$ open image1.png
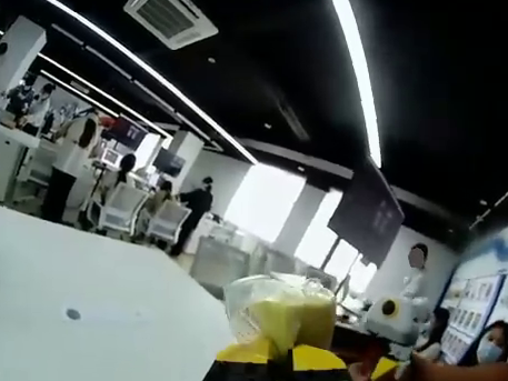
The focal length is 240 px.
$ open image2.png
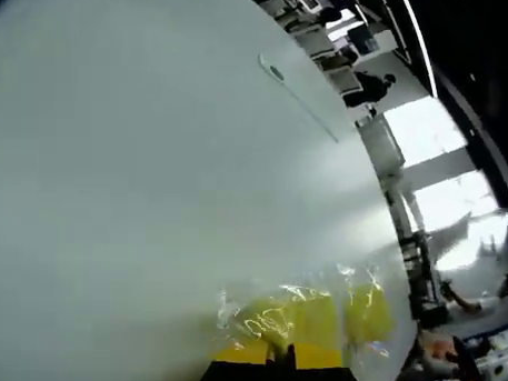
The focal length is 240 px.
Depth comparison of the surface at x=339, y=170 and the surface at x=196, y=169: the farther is the surface at x=339, y=170.
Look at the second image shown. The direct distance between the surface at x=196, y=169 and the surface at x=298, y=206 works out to 0.14 metres.
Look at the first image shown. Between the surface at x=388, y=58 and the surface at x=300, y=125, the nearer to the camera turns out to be the surface at x=388, y=58.
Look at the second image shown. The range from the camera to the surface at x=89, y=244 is 0.10 metres.
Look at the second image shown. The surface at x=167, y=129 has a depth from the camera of 0.17 metres.
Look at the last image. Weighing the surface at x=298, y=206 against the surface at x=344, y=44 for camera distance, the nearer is the surface at x=298, y=206.
